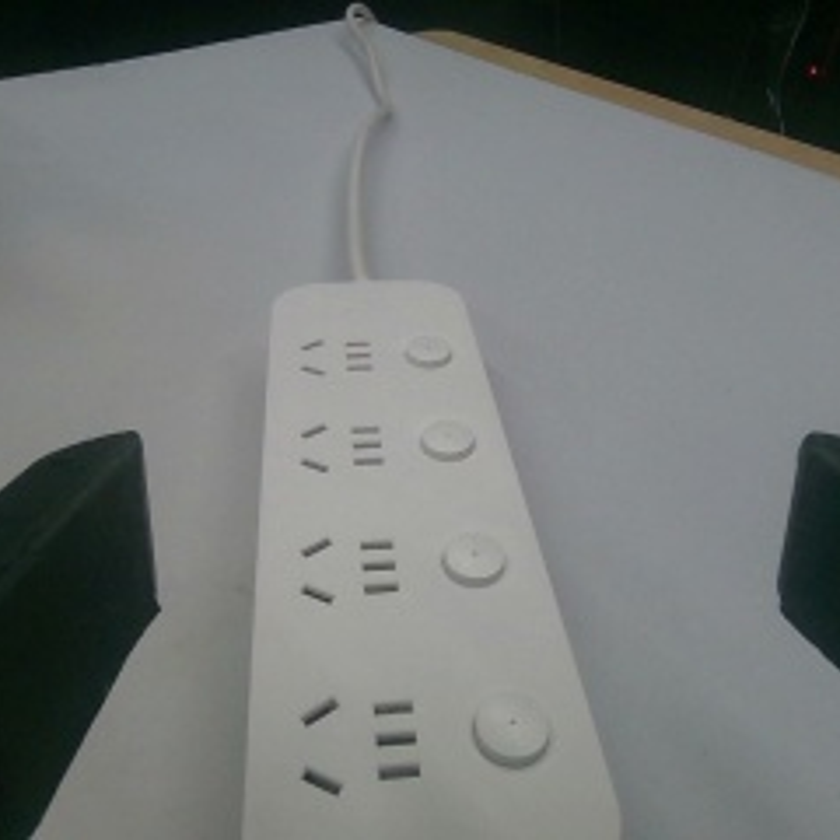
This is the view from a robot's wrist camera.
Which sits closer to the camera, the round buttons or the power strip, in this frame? the round buttons
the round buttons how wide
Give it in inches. about 0.5 inches
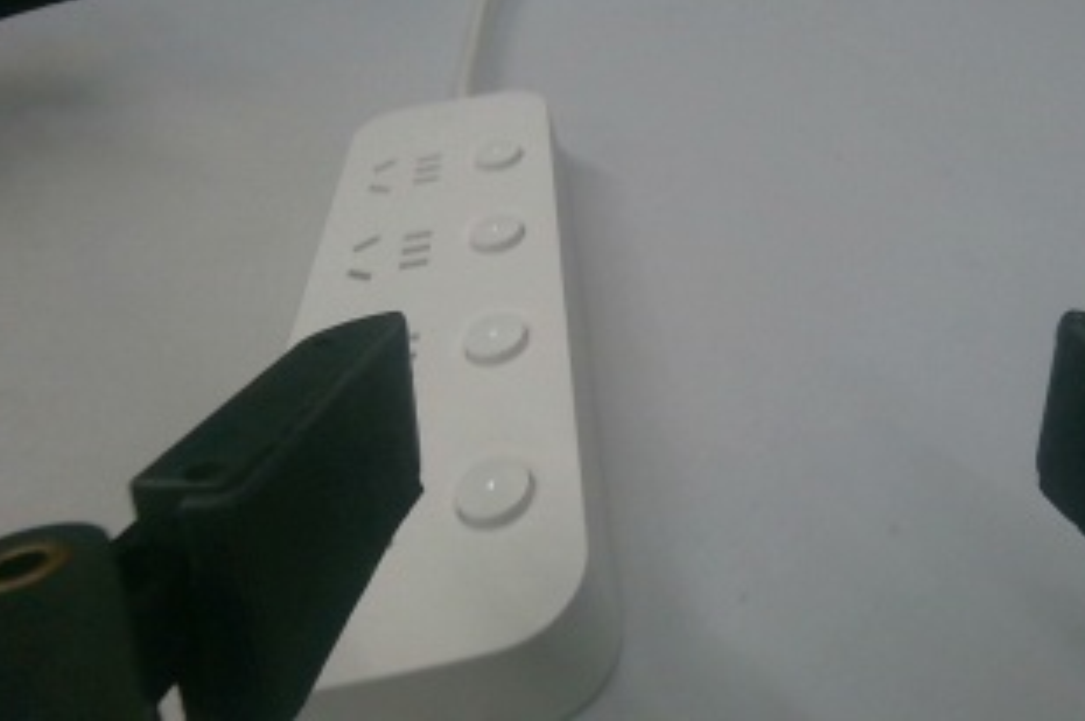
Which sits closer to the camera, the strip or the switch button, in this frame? the switch button
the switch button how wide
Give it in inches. about 0.6 inches
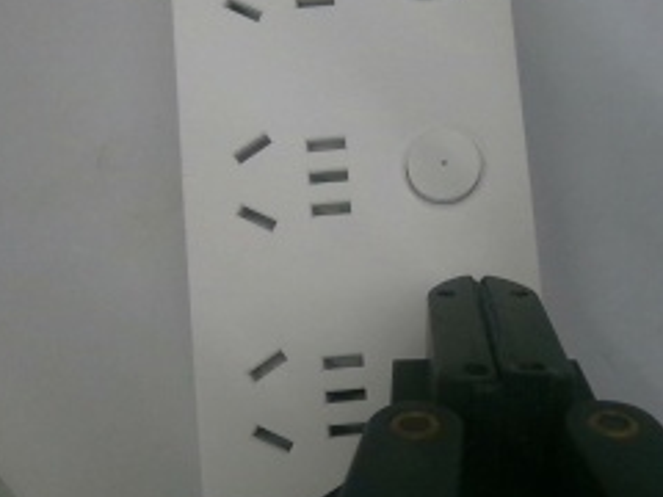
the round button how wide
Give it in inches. about 0.6 inches
